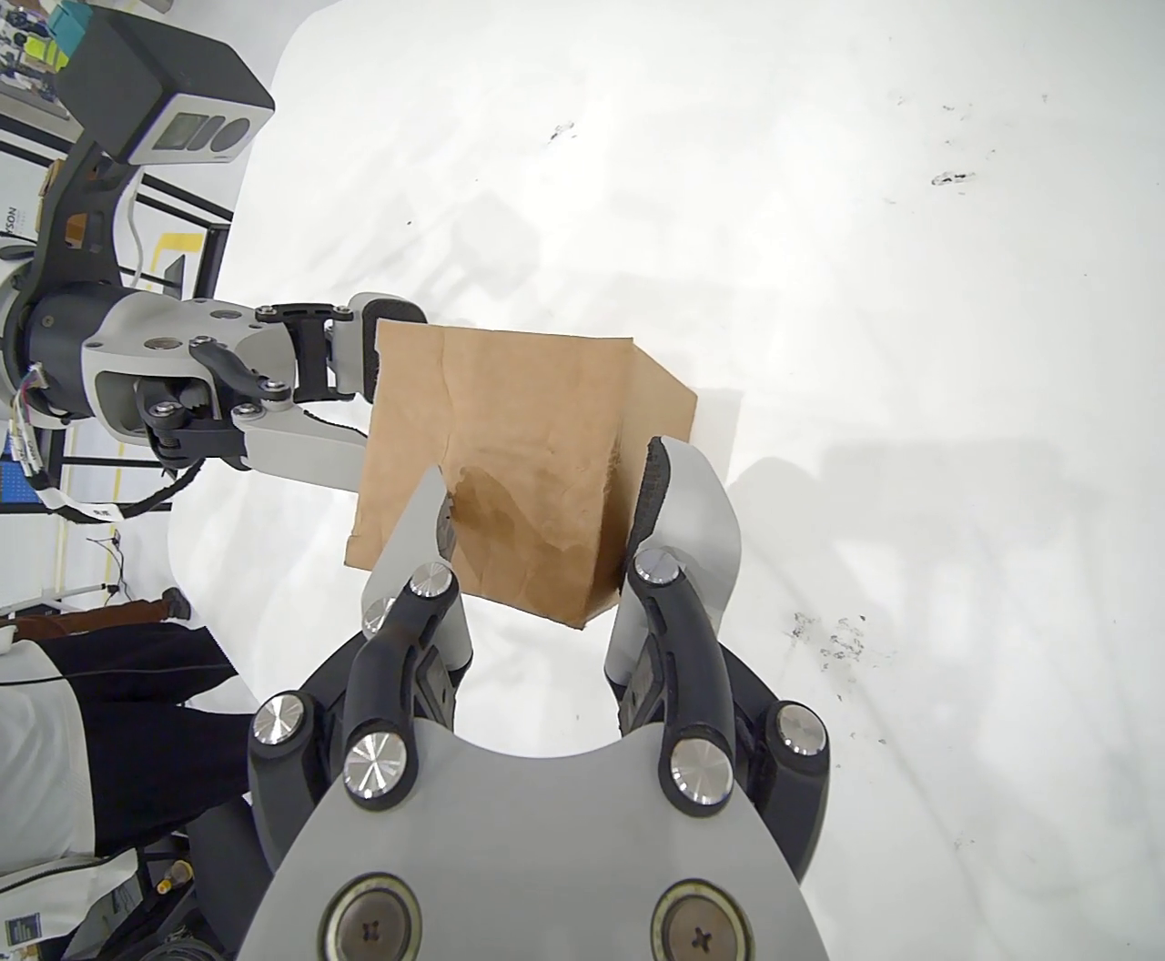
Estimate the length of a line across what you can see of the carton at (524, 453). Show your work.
Physical size ≈ 6.7 cm
Edge pixels: (502, 603), (543, 334)
Size in pixels = sqrt((543 - 502)^2 + (603 - 334)^2) = 272 px
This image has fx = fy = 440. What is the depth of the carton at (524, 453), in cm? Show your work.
Depth = focal length * physical size / size in pixels = 440 * 6.7 / 272 = 10.8 cm
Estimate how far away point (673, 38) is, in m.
0.19
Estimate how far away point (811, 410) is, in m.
0.16
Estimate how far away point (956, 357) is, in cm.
13.6
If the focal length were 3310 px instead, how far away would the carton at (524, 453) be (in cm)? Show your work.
Depth = focal length * physical size / size in pixels = 3310 * 6.7 / 272 = 81.5 cm
